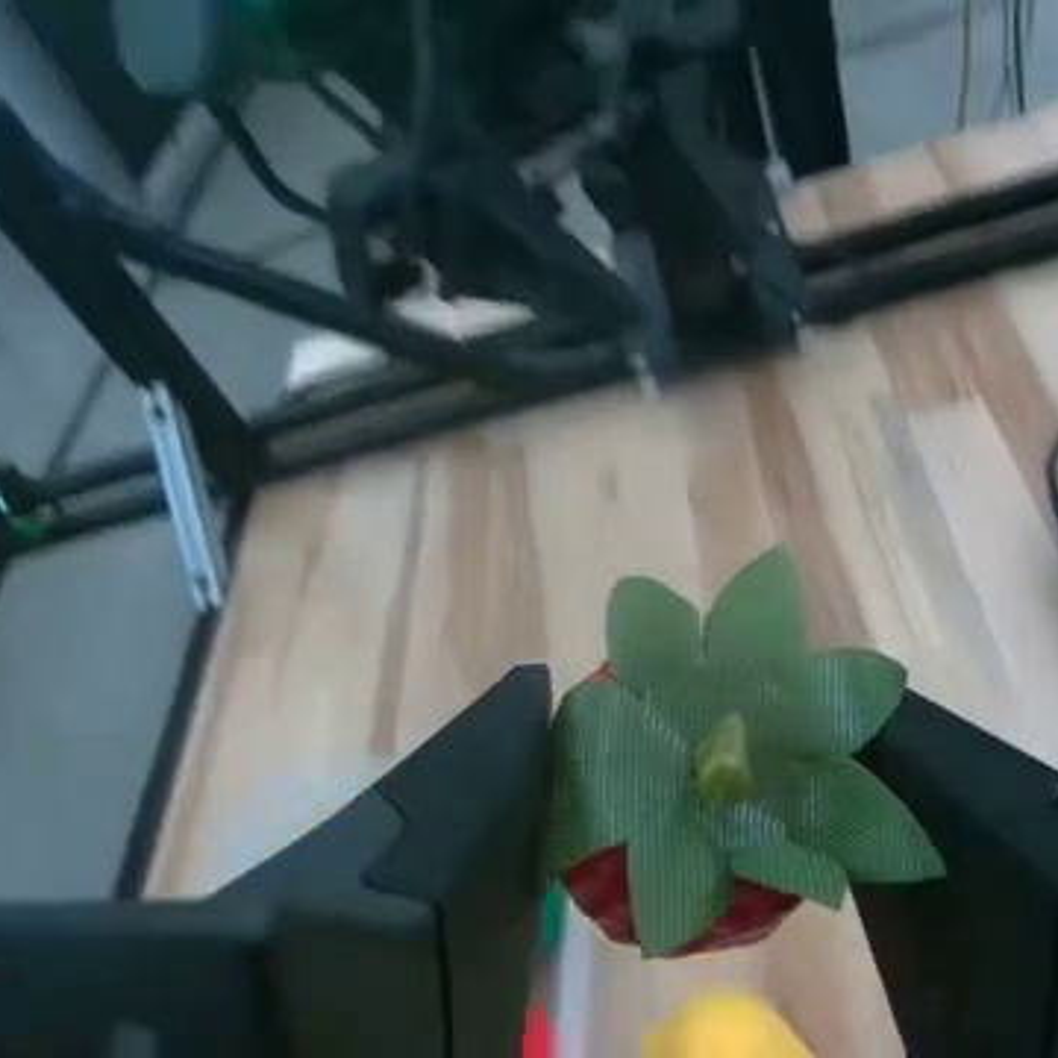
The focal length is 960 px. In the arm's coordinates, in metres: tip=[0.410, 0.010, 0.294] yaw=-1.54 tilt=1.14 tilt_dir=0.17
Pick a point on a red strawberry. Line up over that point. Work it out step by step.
Red strawberry: at (700, 792)
Spot straight below the gripper: (689, 698)
Error right in the picture ~ 0.002 m
Error up in the picture ~ -0.019 m
Picture right, in the arm's axes = (cos(yaw), sin(yaw)) = (cos(-1.54), sin(-1.54)) = (0.031, -1.000)
Picture up, in the arm's axes = (-sin(yaw), cos(yaw)) = (1.000, 0.031)
Move = error right * picture right + error up * picture up = 0.002 * (0.031, -1.000) + (-0.019) * (1.000, 0.031) = (-0.019, -0.003) m
Target = tip + move = (0.410, 0.010) + (-0.019, -0.003) = (0.391, 0.007) m
Distance to move = sqrt((-0.019)**2 + (-0.003)**2) = 0.019 m
Already lined up (within 0.02 m)? 0.019 < 0.02, so yes
